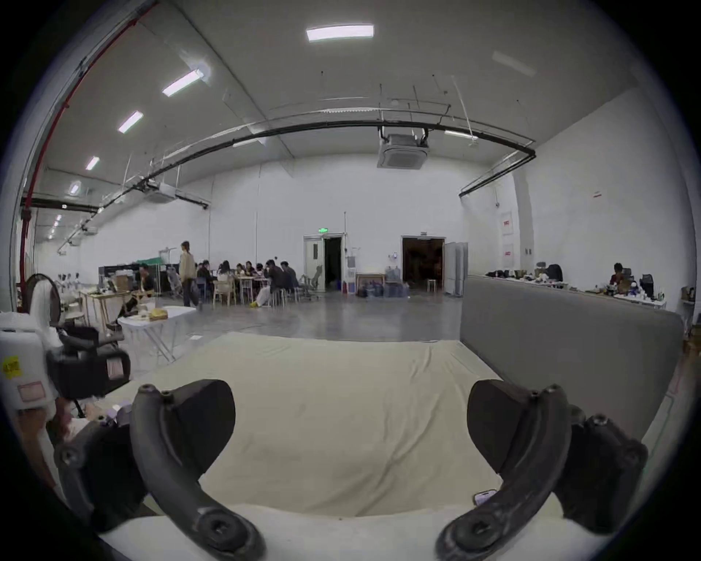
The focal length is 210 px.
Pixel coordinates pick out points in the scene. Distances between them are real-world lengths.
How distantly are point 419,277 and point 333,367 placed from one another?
7076mm

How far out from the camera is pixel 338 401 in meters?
0.821

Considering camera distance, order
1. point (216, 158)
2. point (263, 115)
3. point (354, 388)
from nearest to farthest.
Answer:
point (354, 388) → point (263, 115) → point (216, 158)

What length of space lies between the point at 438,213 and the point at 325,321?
5.748 m

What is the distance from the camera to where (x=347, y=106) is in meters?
4.094

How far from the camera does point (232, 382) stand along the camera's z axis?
87.9 cm

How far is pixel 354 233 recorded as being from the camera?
7149mm

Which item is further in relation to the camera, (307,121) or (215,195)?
(215,195)

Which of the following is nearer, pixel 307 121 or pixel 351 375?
pixel 351 375

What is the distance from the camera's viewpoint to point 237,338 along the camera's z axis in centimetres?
150.6

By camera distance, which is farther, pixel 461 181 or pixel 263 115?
pixel 461 181

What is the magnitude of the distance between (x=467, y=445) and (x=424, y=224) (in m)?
7.322

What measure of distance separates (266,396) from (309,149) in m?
7.689

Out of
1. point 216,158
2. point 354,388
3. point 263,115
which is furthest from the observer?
point 216,158

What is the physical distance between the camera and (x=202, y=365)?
99.9 centimetres

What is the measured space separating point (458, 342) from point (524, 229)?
23.130 feet

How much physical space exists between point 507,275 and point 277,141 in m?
7.902

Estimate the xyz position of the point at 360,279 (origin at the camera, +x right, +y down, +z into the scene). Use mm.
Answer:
(325, -50, 6927)

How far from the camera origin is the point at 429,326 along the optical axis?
137.47 inches

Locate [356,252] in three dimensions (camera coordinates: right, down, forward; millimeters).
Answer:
(225, -972, 7211)

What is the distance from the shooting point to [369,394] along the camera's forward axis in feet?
2.856

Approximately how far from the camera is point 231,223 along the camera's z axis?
7.329 metres

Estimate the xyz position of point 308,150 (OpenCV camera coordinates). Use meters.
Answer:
(-1.517, -4.695, 6.436)
